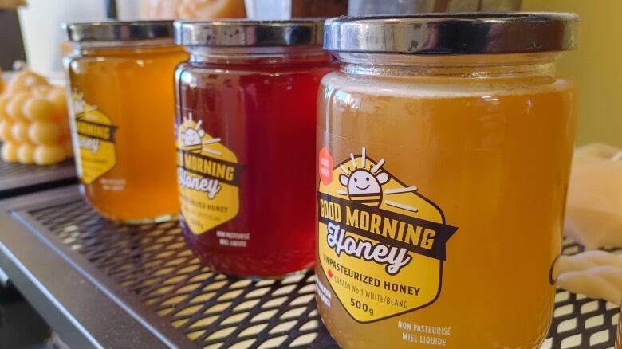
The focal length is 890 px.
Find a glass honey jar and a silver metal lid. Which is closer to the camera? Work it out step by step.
Glass honey jar: at (249, 141), depth ≈ 34.5 cm
Silver metal lid: at (453, 33), depth ≈ 26.1 cm
Compare the depths: 26.1 < 34.5
Closer to the camera: silver metal lid
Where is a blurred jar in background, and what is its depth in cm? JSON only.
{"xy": [124, 116], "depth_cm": 41.6}
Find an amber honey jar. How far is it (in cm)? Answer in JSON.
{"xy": [442, 178], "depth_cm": 27.5}
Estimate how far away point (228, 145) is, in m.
0.35
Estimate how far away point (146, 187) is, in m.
0.43
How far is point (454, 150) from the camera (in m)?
0.27
